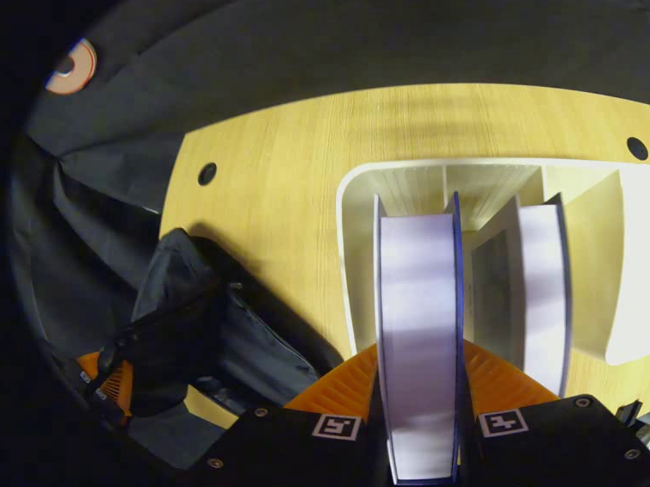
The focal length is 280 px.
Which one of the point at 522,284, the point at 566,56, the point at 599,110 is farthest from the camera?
the point at 599,110

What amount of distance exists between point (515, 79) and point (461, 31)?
176mm

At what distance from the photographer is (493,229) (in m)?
0.179

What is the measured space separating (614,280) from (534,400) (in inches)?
7.99

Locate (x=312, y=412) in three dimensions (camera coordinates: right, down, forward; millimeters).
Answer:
(-9, 65, 79)

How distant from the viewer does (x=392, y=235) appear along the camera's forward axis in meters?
0.121

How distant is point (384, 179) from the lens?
0.710 feet

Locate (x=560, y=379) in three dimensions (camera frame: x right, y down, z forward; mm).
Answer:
(128, 99, 100)

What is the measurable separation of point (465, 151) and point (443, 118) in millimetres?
78

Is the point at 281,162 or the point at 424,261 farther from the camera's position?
the point at 281,162

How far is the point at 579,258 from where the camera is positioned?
21.1 centimetres

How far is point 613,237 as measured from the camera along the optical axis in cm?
14.5

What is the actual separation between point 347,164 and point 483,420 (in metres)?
0.411

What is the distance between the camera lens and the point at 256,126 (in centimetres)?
49.9

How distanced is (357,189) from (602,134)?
45.7 centimetres

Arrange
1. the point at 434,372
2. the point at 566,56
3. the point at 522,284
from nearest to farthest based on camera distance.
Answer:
the point at 434,372 < the point at 522,284 < the point at 566,56

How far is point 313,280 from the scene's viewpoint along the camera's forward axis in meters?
0.411

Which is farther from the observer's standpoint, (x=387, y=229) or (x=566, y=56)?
(x=566, y=56)

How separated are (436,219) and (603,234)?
0.693 ft

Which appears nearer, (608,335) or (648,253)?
(648,253)

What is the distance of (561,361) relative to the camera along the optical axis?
0.336 feet

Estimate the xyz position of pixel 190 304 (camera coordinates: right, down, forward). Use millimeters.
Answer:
(-211, 102, 378)

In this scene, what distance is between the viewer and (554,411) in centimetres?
4.8
